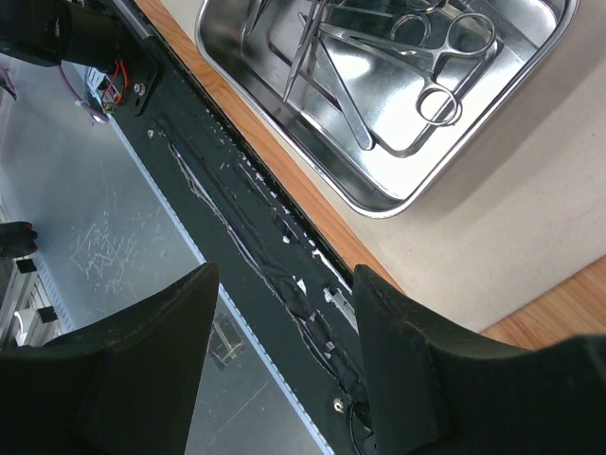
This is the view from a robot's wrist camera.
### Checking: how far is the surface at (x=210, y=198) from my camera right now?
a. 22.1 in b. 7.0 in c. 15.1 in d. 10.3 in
c

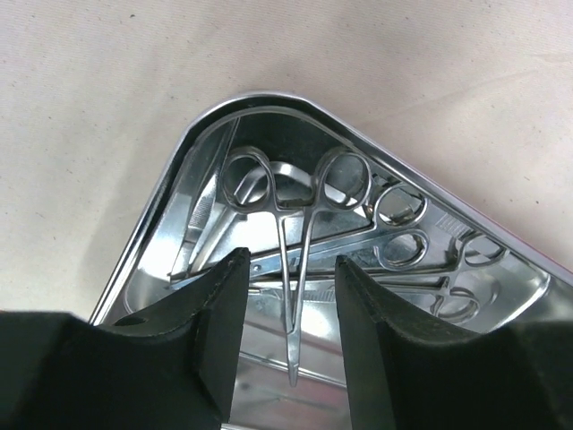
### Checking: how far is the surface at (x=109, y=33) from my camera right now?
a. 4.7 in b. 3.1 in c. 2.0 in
a

